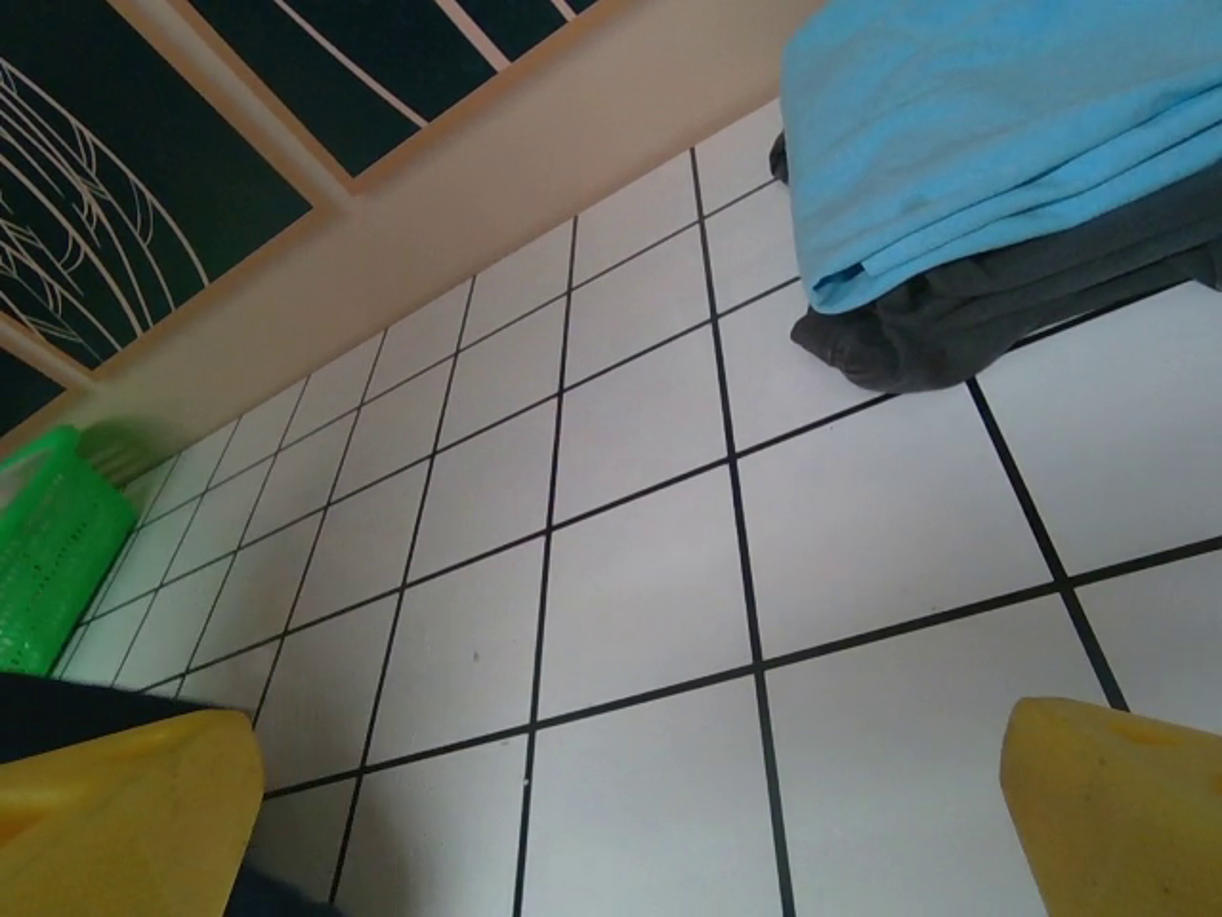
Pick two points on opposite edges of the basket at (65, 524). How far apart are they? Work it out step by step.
True size ~ 18.6 cm
Edge pixels: (67, 428), (67, 637)
Size in pixels = 637 - 428 = 209 px
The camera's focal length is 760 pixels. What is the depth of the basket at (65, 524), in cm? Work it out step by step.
Distance = focal length * true size / size in pixels = 760 * 18.6 / 209 = 67.6 cm
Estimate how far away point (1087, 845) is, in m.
0.08
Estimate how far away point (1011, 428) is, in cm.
26.5
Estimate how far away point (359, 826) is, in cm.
32.8
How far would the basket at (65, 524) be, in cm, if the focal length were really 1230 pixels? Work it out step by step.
Distance = focal length * true size / size in pixels = 1230 * 18.6 / 209 = 109.5 cm
